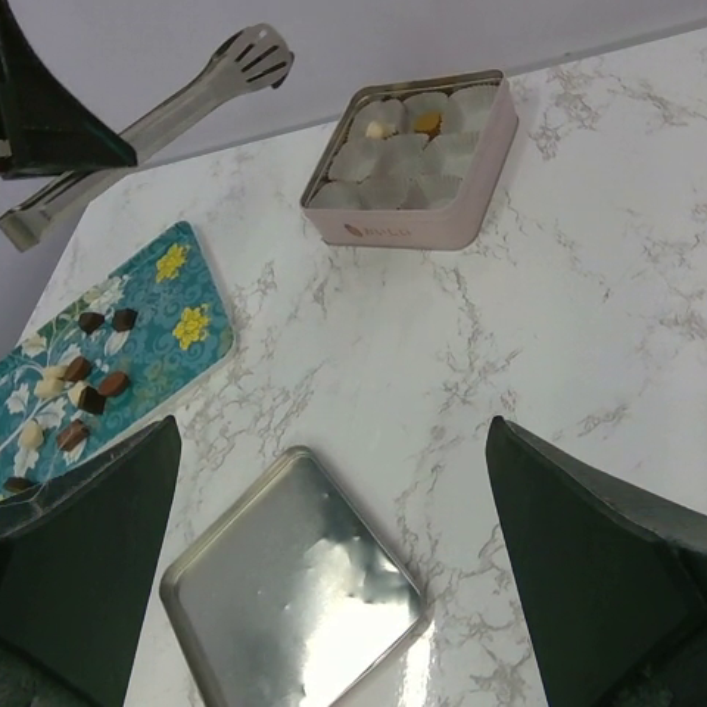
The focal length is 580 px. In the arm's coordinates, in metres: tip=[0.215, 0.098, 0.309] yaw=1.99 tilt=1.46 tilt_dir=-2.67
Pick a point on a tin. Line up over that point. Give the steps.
Tin: at (407, 231)
Where the gripper would land: (543, 609)
Offset right in the image ≈ -0.053 m
Offset up in the image ≈ 0.337 m
Image right, in the arm's axes = (cos(yaw), sin(yaw)) = (cos(1.99), sin(1.99)) = (-0.407, 0.913)
Image up, in the arm's axes = (-sin(yaw), cos(yaw)) = (-0.913, -0.407)
Move = offset right · image right + offset up · image up = -0.053 · (-0.407, 0.913) + 0.337 · (-0.913, -0.407) = (-0.286, -0.186) m
Target = tip + move = (0.215, 0.098) + (-0.286, -0.186) = (-0.071, -0.088) m
Distance to move = √((-0.286)² + (-0.186)²) = 0.341 m
Lined up before moving (within 0.02 m)? 0.341 ≥ 0.02, so no
